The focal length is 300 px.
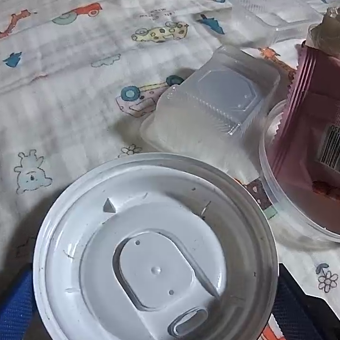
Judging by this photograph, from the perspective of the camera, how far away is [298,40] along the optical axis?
9.44 inches

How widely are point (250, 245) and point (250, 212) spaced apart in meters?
0.01

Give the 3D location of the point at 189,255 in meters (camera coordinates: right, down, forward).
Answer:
(0.008, 0.035, 0.118)

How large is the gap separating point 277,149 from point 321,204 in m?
0.04

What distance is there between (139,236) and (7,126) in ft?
0.36

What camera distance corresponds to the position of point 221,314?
0.10 metres

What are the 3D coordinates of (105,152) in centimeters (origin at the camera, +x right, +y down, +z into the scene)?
(-3.5, -1.0, 15.8)

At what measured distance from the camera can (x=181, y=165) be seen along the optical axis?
0.418 ft

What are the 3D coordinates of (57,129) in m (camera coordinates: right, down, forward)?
(-0.065, -0.024, 0.163)

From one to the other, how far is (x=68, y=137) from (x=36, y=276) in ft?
0.28

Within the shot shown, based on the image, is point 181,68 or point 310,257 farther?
point 181,68

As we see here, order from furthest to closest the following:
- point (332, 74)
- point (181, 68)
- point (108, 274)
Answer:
point (181, 68)
point (332, 74)
point (108, 274)

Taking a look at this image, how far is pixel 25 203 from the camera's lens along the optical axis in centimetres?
13.7

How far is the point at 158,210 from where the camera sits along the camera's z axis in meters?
0.13

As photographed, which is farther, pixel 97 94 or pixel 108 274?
pixel 97 94

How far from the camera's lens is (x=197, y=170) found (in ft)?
0.41

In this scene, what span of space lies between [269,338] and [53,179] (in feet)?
0.44

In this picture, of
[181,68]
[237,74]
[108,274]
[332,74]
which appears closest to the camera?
[108,274]

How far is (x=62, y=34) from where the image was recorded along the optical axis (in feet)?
0.70

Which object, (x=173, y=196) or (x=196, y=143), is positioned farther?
(x=196, y=143)

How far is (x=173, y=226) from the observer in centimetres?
12.4

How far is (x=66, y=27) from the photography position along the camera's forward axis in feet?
0.71
